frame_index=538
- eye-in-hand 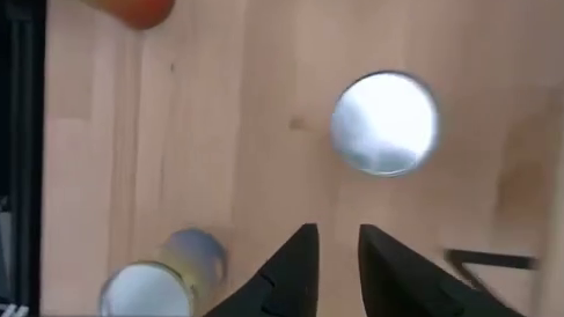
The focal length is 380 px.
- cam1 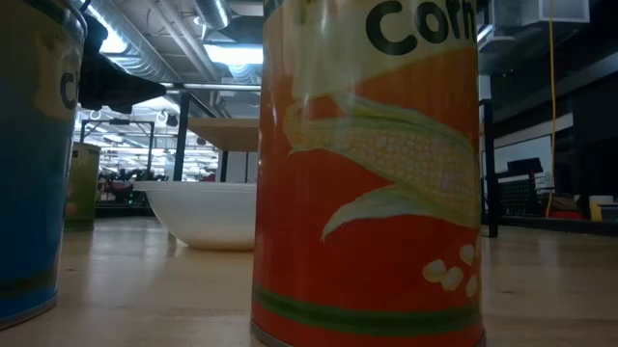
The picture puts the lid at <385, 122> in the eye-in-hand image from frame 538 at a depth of 231 mm.
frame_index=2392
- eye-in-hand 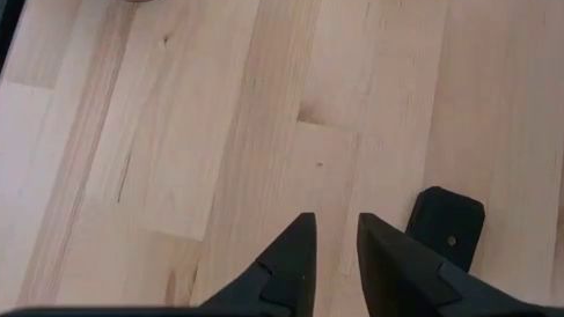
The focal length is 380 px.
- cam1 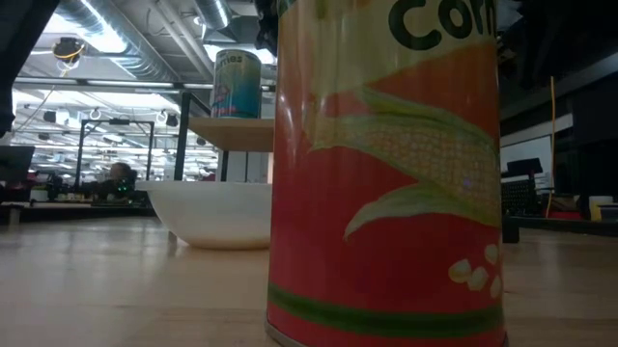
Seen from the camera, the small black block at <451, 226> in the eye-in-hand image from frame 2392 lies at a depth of 227 mm.
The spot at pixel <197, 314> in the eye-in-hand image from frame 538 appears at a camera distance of 268 mm.
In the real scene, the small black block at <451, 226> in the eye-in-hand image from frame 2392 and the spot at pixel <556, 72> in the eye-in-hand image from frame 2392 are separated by 148 mm, point to point.
